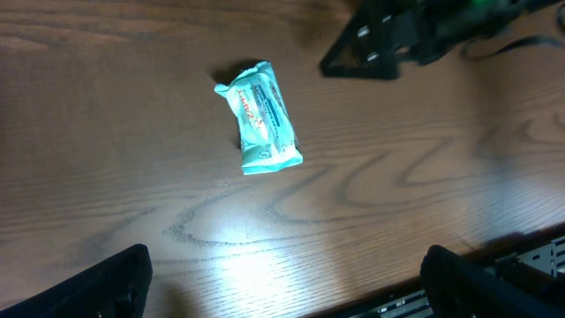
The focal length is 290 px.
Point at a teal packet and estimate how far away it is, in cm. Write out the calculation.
Position in the image: (252, 94)
Edges: (241, 73), (274, 171)
Size in pixels = √((274 − 241)² + (171 − 73)²) = 103 px
Real size ≈ 11.2 cm
Distance from the camera = focal length × real size ÷ size in pixels = 290 × 11.2 ÷ 103 = 31.5 cm
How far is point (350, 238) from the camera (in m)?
0.398
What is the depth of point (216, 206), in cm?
34.5
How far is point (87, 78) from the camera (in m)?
0.295
